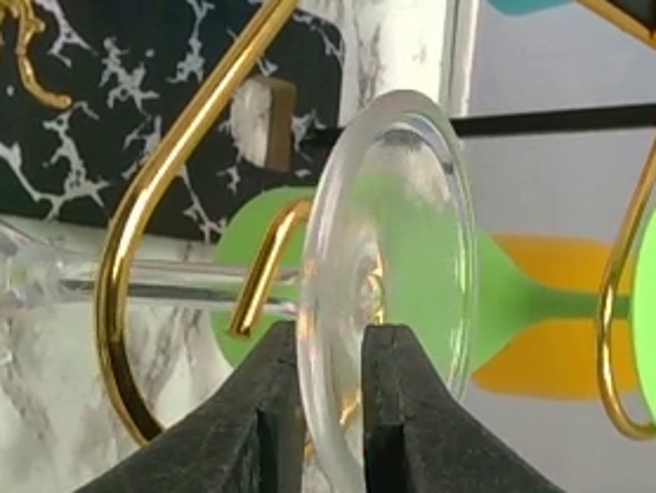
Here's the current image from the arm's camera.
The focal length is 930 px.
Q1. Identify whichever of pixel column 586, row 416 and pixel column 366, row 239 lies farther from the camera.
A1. pixel column 586, row 416

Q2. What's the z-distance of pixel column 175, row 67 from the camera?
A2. 18.4 inches

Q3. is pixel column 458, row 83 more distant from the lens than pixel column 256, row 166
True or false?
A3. true

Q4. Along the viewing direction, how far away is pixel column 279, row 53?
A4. 20.4 inches

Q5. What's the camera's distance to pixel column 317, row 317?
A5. 5.6 inches

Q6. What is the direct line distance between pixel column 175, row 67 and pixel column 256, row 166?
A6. 2.8 inches

